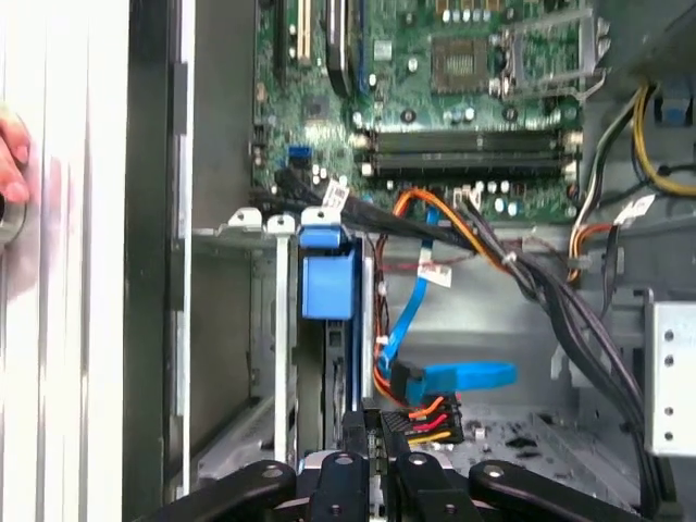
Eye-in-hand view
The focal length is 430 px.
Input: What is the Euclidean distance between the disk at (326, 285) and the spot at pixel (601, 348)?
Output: Roughly 0.154 meters.
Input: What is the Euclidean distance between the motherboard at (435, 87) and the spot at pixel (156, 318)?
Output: Roughly 0.258 meters.
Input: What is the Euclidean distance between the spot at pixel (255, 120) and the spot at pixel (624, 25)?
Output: Roughly 0.258 meters.
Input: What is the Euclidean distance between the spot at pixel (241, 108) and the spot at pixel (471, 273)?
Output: Roughly 0.211 meters.
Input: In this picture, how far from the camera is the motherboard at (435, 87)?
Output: Roughly 0.323 meters.
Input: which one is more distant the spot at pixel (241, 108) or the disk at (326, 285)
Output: The spot at pixel (241, 108).
